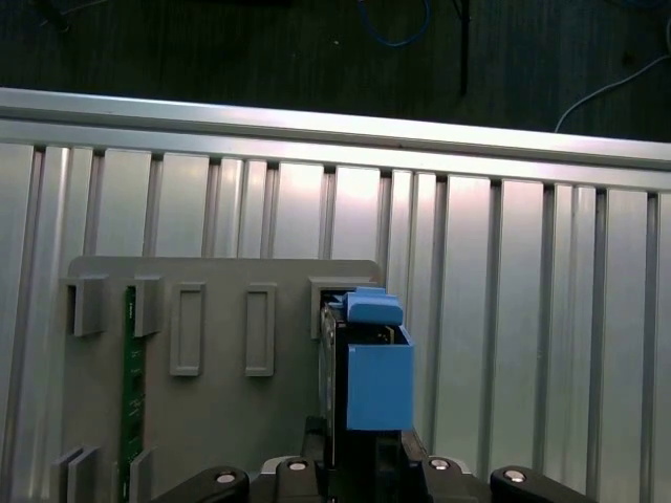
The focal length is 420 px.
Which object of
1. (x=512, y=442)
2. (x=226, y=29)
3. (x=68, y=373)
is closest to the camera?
(x=68, y=373)

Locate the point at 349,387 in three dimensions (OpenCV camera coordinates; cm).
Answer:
(0.4, 3.7, 11.8)

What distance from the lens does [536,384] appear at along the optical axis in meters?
0.290

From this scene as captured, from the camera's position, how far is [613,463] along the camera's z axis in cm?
29.0

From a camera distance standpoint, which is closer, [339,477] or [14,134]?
[339,477]

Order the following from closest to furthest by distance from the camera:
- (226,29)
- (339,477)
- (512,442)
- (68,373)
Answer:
(339,477) < (68,373) < (512,442) < (226,29)

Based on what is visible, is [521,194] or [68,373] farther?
[521,194]

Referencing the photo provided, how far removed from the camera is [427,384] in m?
0.286

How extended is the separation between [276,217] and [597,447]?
0.914 ft

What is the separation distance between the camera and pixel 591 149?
0.297 meters

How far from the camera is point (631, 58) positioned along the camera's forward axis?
118.9 cm

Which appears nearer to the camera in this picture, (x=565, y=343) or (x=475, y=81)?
(x=565, y=343)

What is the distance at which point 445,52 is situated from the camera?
1155mm

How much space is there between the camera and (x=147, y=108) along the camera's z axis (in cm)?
28.1

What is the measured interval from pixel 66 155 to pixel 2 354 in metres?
0.138

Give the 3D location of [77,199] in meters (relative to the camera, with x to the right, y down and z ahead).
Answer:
(-0.174, -0.038, 0.276)

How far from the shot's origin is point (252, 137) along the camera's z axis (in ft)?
0.937

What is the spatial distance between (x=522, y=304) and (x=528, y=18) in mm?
1211

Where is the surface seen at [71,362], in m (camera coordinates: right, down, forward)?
(-0.170, 0.068, 0.264)

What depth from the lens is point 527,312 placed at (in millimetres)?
292

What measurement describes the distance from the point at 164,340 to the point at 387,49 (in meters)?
1.111

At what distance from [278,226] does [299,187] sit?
31mm

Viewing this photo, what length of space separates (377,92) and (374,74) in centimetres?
5.1
